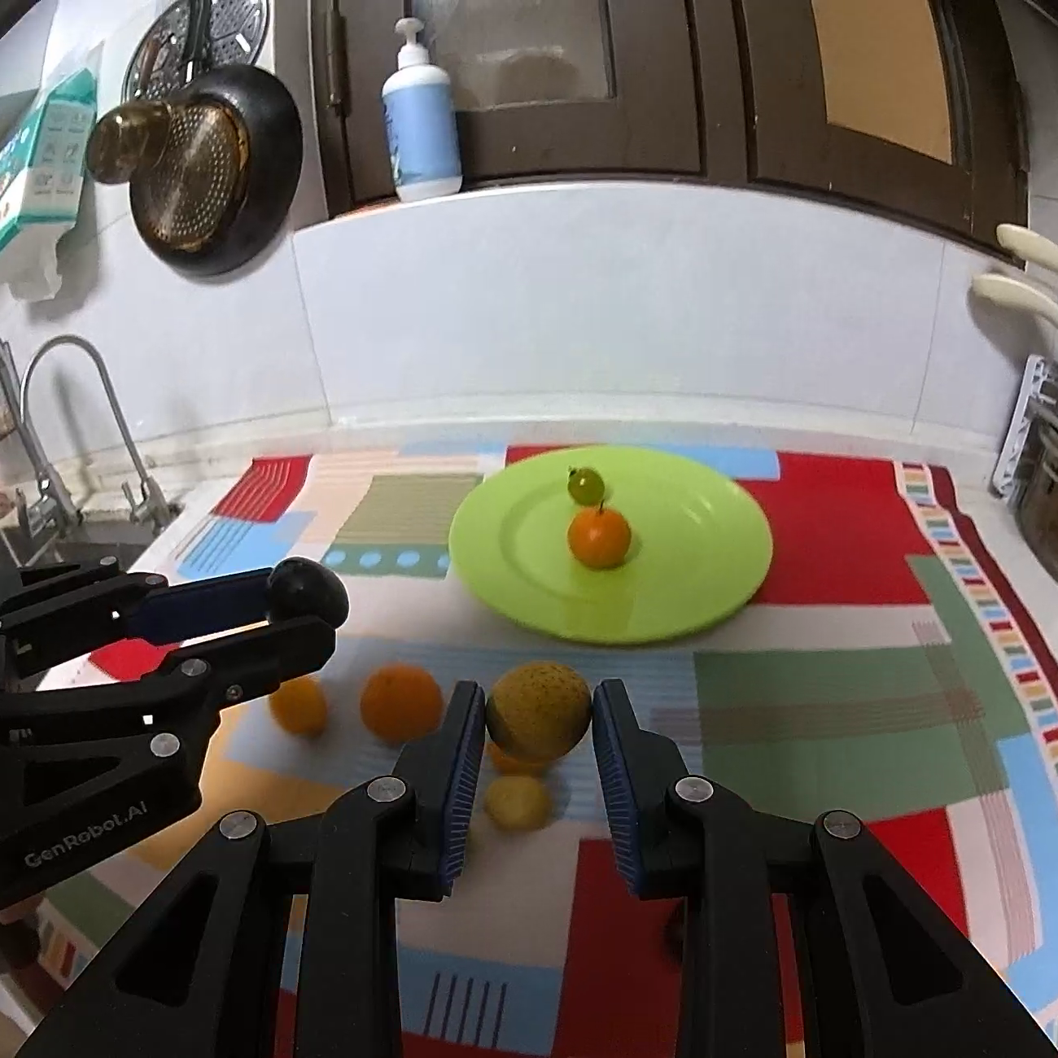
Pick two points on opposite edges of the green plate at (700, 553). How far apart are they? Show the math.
True size ≈ 21.1 cm
Edges: (449, 545), (771, 545)
Apparent size = 771 - 449 = 322 px
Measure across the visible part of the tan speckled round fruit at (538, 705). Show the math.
True size ≈ 2.4 cm
Edges: (536, 761), (540, 661)
Apparent size = √((540 - 536)² + (761 - 661)²) = 100 px
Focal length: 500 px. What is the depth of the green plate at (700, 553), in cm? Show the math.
Depth = focal length · true size / apparent size = 500 · 21.1 / 322 = 32.8 cm
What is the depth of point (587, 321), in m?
0.377
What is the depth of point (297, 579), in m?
0.138
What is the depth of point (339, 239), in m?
0.344
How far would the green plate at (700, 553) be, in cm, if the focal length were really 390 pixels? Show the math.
Depth = focal length · true size / apparent size = 390 · 21.1 / 322 = 25.6 cm
